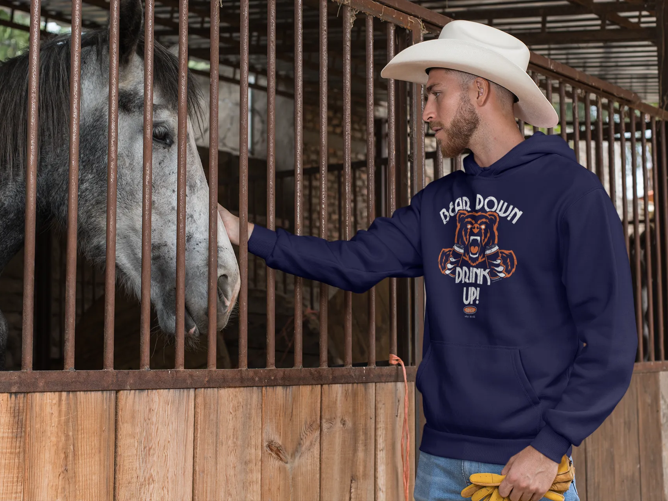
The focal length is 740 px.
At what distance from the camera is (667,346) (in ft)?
15.2

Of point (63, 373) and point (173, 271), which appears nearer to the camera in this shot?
point (63, 373)

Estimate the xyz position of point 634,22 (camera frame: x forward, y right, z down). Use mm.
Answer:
(6141, 2481, -1886)

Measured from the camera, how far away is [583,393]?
155cm

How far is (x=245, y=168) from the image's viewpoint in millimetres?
2078

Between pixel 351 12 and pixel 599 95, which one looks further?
pixel 599 95

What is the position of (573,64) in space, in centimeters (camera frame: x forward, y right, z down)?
(769, 247, -192)

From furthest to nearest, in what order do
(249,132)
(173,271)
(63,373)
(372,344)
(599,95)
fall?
(249,132) > (599,95) > (372,344) > (173,271) > (63,373)

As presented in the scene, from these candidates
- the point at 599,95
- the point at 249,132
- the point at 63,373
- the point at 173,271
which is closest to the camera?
the point at 63,373

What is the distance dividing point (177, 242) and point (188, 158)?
312mm

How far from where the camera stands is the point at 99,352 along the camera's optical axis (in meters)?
4.93

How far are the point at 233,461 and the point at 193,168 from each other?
800 mm

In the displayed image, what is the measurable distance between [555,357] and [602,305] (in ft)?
0.57

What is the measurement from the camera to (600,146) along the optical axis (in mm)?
3400

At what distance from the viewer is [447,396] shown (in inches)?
68.7

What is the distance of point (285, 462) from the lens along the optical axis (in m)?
2.08

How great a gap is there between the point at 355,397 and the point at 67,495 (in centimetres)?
96

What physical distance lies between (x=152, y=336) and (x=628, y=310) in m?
3.49

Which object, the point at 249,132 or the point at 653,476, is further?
the point at 249,132

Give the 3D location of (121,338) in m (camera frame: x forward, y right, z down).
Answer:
(4.71, -1.36, 0.57)

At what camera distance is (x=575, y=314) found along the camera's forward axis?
163 centimetres

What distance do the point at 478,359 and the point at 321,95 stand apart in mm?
1009

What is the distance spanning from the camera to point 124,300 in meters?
5.07
